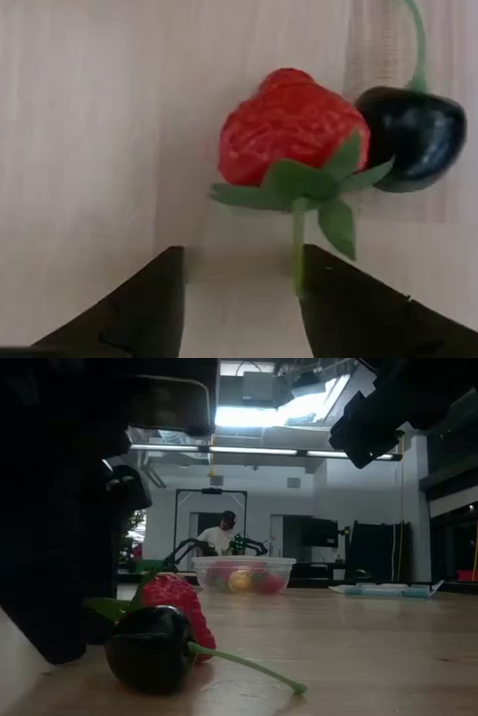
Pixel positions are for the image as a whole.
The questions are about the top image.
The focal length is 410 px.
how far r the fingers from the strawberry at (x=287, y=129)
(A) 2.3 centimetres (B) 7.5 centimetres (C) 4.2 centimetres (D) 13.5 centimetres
C
